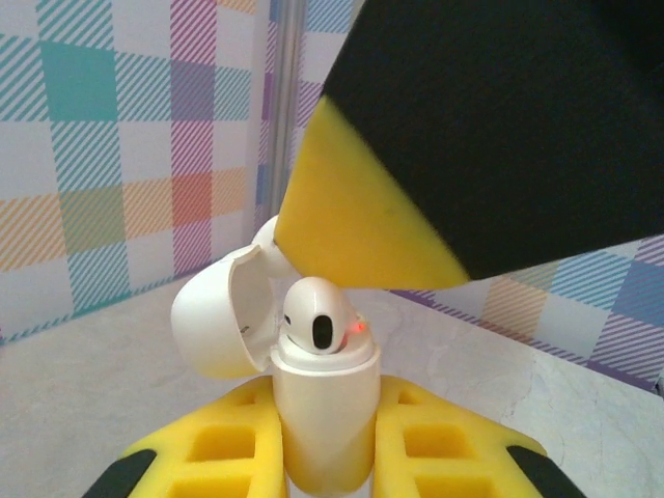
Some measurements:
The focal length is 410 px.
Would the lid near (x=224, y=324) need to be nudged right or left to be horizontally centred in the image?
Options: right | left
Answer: right
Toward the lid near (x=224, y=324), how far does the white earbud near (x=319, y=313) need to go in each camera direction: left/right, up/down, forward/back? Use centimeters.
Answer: Left: 1.5 centimeters, down: 0.1 centimeters and back: 0.3 centimeters.
